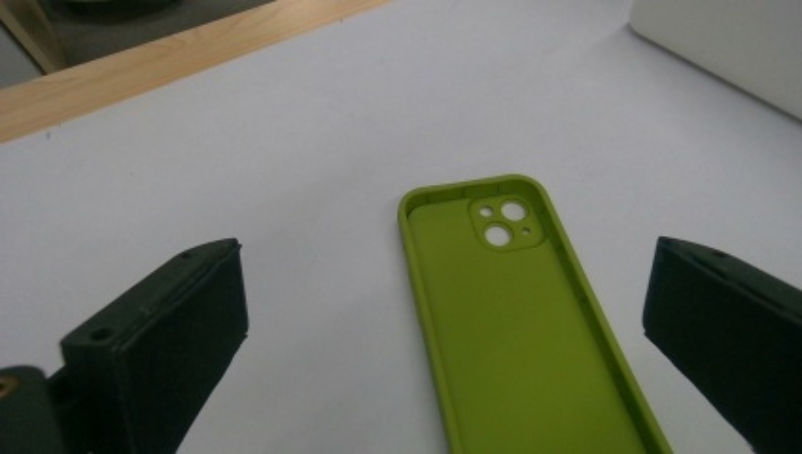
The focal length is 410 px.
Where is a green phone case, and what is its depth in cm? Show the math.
Pixel: (538, 392)
Edges: (427, 347), (598, 307)
Size in pixels = √((598 − 427)² + (347 − 307)²) = 176 px
Actual size ≈ 7.7 cm
Distance = focal length × actual size / size in pixels = 410 × 7.7 / 176 = 17.9 cm
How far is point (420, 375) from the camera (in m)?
0.169
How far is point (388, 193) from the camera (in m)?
0.222
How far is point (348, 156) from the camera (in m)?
0.238
